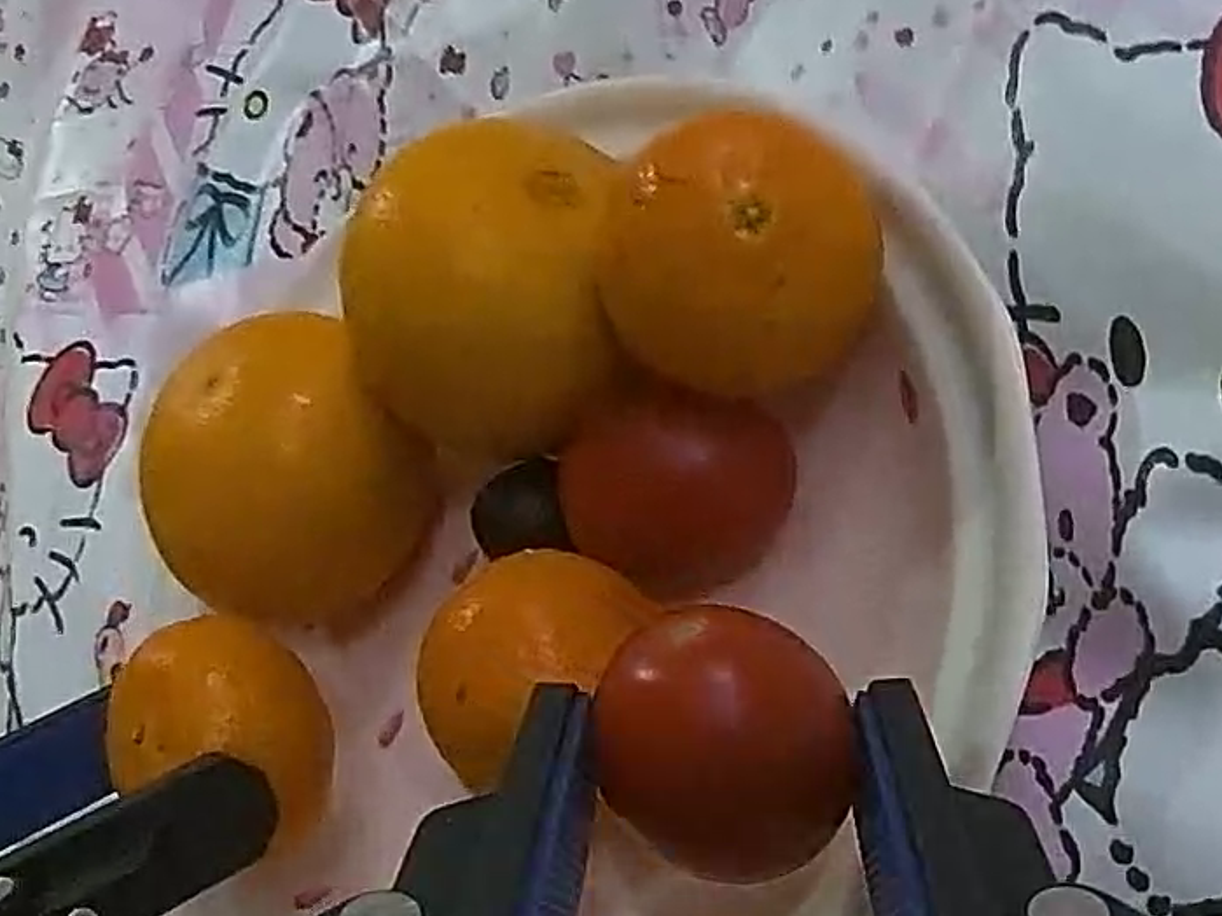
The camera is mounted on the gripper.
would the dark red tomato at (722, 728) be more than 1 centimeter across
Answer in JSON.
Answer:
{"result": true}
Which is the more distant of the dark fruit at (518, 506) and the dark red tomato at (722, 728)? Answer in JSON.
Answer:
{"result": "dark fruit"}
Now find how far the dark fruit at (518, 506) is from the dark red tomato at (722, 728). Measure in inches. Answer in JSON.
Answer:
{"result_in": 3.5}
